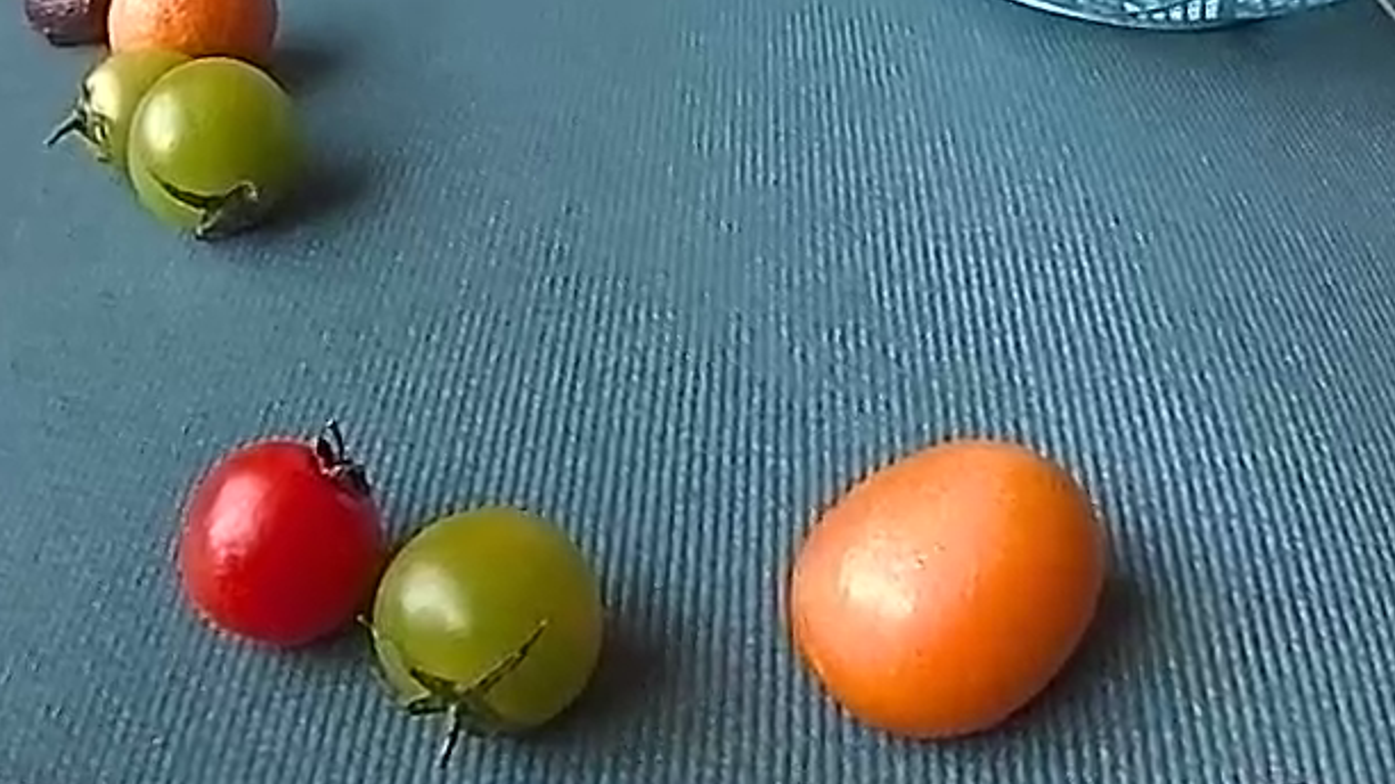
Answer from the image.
At what distance from the camera does the smooth oval orange fruit at x=949, y=575 appear, in cm? No need to be exact. Tell me briefly. 17 centimetres or so.
In this picture, how far from the camera is the glossy green tomato at x=493, y=607, in cm? No need to be exact. Answer in a sentence. It's roughly 17 centimetres from the lens.
Is the breadth of the glossy green tomato at x=493, y=607 smaller than 4.5 centimetres? Yes.
